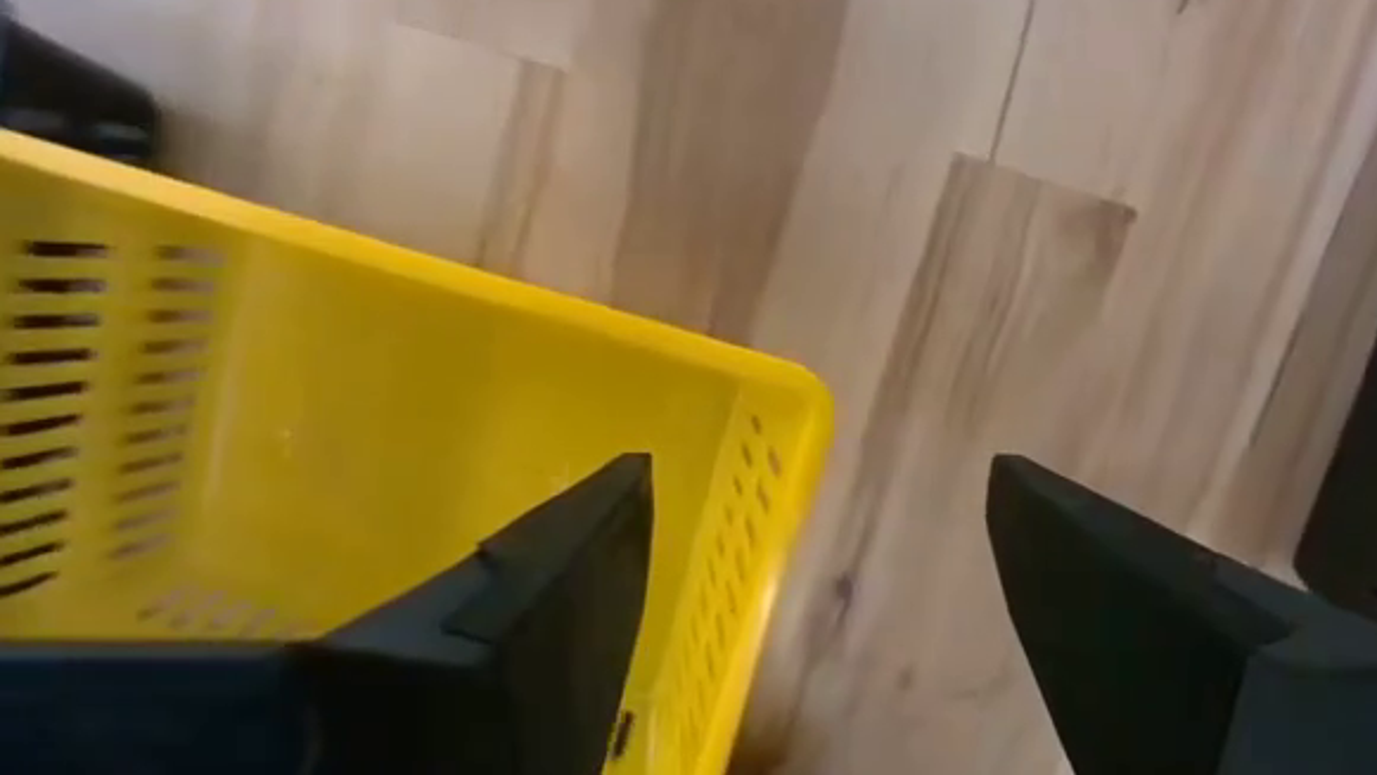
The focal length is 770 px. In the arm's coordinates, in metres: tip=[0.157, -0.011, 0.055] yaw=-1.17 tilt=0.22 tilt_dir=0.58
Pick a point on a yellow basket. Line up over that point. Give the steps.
Yellow basket: pixel (356, 449)
Going straight down, the gripper lands at: (818, 395)
Error right in the picture ≈ -0.114 m
Error up in the picture ≈ -0.013 m
Picture right, in the arm's axes = (cos(yaw), sin(yaw)) = (cos(-1.17), sin(-1.17)) = (0.390, -0.921)
Picture up, in the arm's axes = (-sin(yaw), cos(yaw)) = (0.921, 0.390)
Move = error right × picture right + error up × picture up = -0.114 × (0.390, -0.921) + (-0.013) × (0.921, 0.390) = (-0.056, 0.100) m
Goal = tip + move = (0.157, -0.011) + (-0.056, 0.100) = (0.101, 0.089) m
Length of the move = √((-0.056)² + 0.100²) = 0.115 m
Lined up to begin with (within 0.02 m)? 0.115 ≥ 0.02, so no
